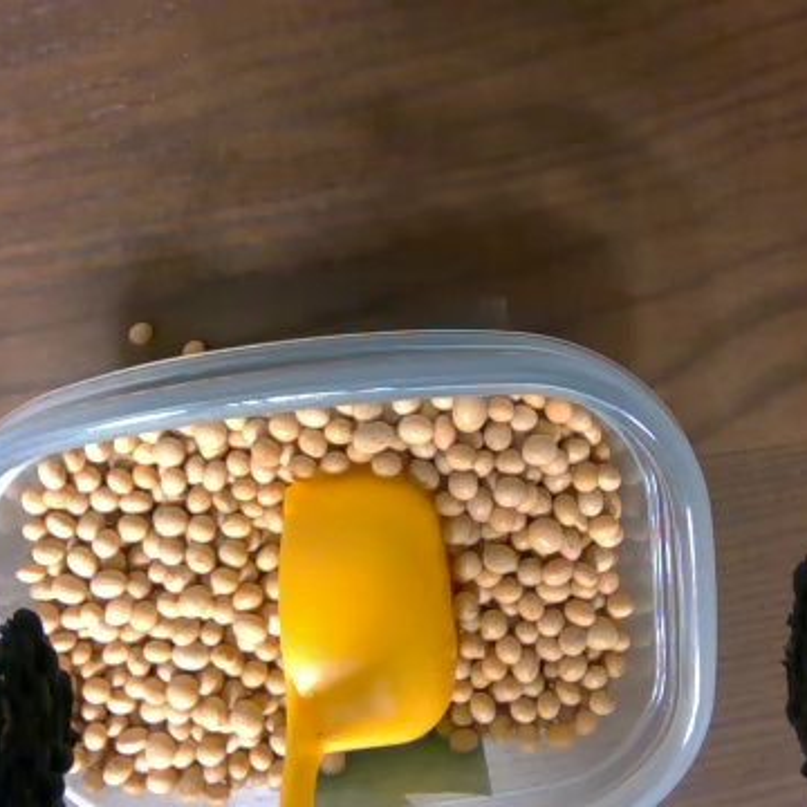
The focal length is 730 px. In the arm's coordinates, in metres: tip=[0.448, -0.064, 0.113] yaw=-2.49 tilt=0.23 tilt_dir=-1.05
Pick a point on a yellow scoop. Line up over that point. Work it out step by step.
Yellow scoop: at (368, 624)
Going straight down, the gripper lands at: (391, 500)
Offset right in the image ≈ -0.005 m
Offset up in the image ≈ -0.025 m
Image right, in the arm's axes = (cos(yaw), sin(yaw)) = (cos(-2.49), sin(-2.49)) = (-0.795, -0.606)
Image up, in the arm's axes = (-sin(yaw), cos(yaw)) = (0.606, -0.795)
Move = offset right × image right + offset up × image up = -0.005 × (-0.795, -0.606) + (-0.025) × (0.606, -0.795) = (-0.011, 0.023) m
New position = tip + move = (0.448, -0.064) + (-0.011, 0.023) = (0.437, -0.041) m
Length of the move = √((-0.011)² + 0.023²) = 0.025 m
Lined up to begin with (within 0.02 m)? 0.025 ≥ 0.02, so no
